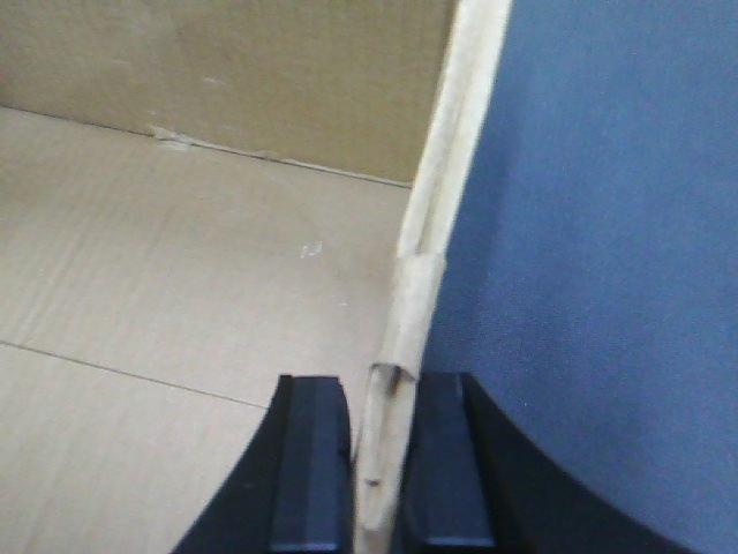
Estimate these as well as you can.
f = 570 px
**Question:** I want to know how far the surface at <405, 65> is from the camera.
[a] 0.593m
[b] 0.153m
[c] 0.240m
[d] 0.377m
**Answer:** [c]

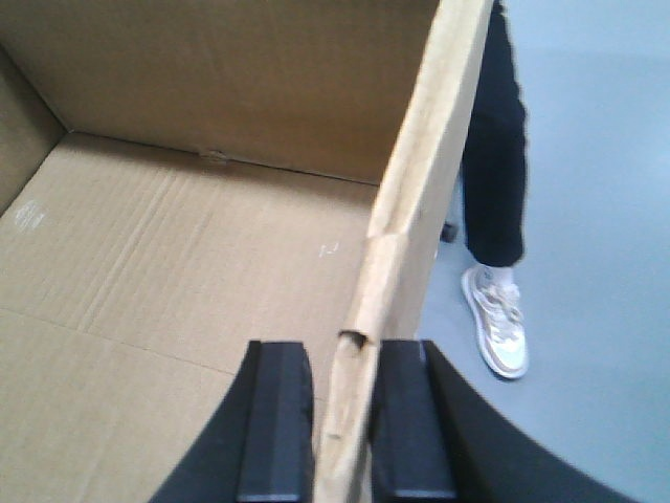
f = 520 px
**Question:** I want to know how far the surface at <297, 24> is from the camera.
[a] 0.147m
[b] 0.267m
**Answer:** [b]

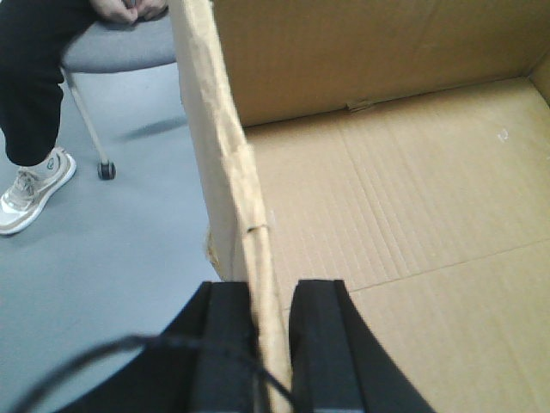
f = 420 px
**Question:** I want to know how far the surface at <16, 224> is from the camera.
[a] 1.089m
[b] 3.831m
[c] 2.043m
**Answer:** [a]

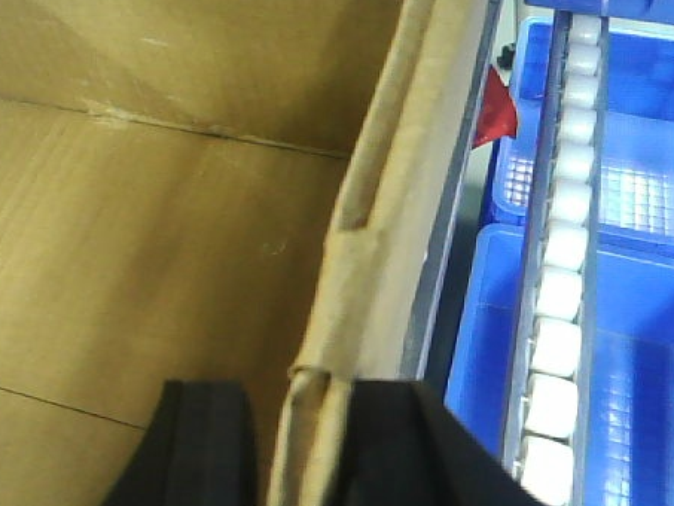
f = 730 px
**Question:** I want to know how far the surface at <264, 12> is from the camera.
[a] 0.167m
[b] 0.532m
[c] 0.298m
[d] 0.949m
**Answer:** [c]

